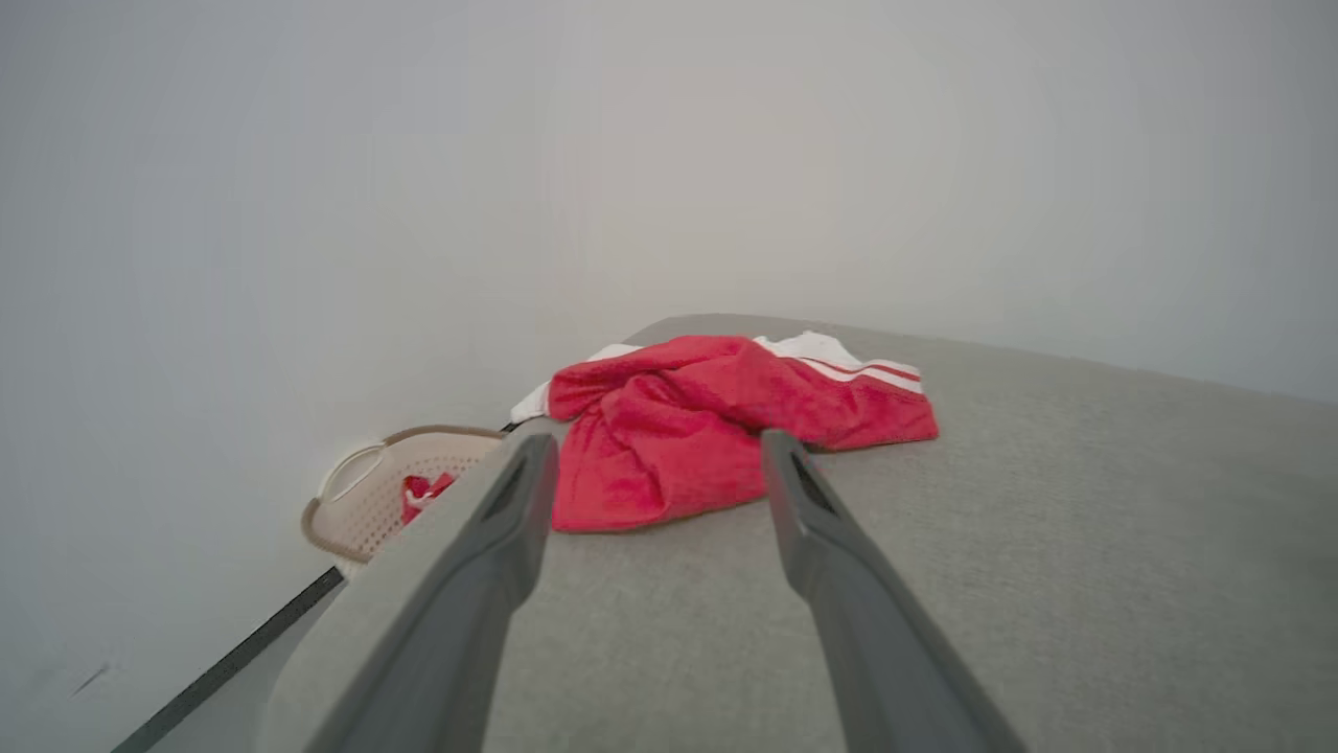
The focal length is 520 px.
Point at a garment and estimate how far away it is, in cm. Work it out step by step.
Location: (679, 408)
Edges: (703, 334), (744, 503)
Span in pixels = sqrt((744 - 703)^2 + (503 - 334)^2) = 174 px
Actual span ≈ 11.1 cm
Distance from the camera = focal length * actual span / span in pixels = 520 * 11.1 / 174 = 33.2 cm
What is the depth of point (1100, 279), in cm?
52.8
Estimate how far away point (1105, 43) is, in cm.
44.4
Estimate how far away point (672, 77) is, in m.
0.61
